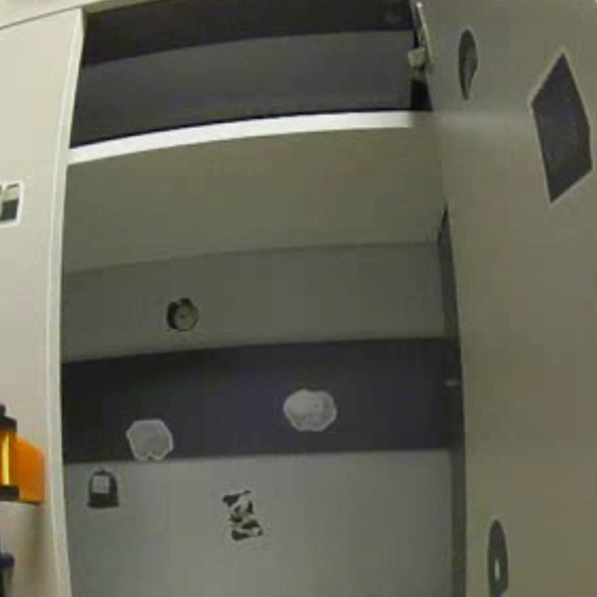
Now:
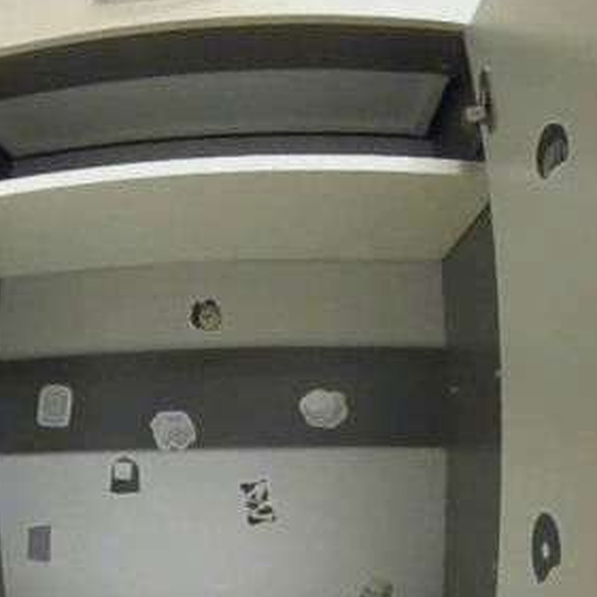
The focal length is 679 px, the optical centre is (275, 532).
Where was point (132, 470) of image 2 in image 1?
[110, 483]
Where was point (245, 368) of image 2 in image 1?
[224, 370]
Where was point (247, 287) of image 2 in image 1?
[224, 282]
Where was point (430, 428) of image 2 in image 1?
[429, 428]
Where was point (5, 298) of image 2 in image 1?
out of view
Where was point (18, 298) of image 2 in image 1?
out of view
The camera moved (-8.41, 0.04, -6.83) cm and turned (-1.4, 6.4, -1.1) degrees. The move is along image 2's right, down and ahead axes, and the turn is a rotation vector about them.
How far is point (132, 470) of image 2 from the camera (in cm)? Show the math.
Match in image 1: (110, 483)
Lens distortion: too large to triangulate
Estimated depth: about 71.1 cm
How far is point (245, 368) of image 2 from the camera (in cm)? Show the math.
Match in image 1: (224, 370)
Lens distortion: too large to triangulate
Estimated depth: about 68.8 cm
